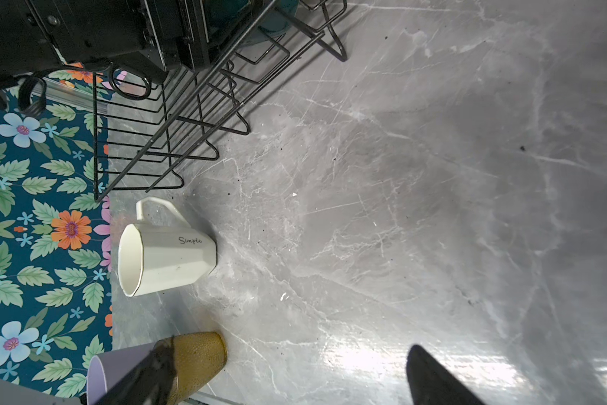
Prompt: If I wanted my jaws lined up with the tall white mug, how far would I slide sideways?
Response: 0.144 metres left

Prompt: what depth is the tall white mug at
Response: roughly 0.308 metres

